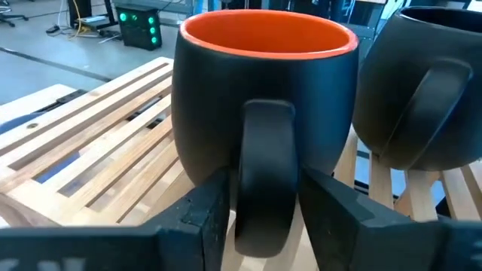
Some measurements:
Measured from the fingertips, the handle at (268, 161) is 2.8cm away.
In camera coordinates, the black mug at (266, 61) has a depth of 9.3cm.
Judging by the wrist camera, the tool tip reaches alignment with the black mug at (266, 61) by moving up.
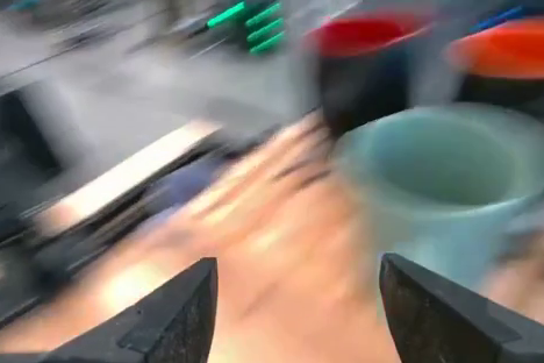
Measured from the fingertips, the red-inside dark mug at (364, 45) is 25.0cm away.
